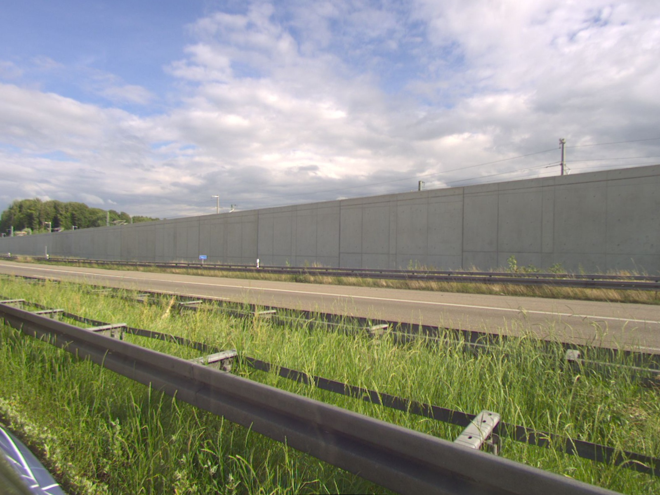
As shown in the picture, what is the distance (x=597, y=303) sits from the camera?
14.0 m

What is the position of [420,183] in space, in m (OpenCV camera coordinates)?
(14.39, -9.90, 65.08)

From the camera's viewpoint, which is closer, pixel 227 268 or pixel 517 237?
pixel 517 237

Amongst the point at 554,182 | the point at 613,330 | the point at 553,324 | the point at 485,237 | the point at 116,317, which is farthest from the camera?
the point at 485,237

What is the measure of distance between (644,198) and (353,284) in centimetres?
1480

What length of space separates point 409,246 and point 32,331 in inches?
957

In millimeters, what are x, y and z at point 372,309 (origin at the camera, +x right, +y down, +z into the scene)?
(1292, 1799, 12305)

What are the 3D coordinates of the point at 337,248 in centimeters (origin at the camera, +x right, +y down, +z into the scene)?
(60, 7, 3184)

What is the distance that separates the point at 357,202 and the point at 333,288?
10968 millimetres

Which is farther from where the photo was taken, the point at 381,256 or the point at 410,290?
the point at 381,256

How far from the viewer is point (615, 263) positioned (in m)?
19.9

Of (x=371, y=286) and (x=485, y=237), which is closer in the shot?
(x=371, y=286)

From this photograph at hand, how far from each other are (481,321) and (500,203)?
15.7 metres

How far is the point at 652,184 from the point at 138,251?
5368 cm

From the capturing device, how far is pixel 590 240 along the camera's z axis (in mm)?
20600

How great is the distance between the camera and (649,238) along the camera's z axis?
19021 millimetres

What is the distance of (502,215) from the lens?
23.6 m

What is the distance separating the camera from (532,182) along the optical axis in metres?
22.5

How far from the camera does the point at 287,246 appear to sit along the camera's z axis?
117ft

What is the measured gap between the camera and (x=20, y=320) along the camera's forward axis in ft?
18.6

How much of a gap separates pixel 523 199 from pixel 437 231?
548 cm

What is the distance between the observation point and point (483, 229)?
79.8 feet

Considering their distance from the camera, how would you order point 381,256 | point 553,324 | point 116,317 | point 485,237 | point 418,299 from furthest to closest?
point 381,256 → point 485,237 → point 418,299 → point 553,324 → point 116,317
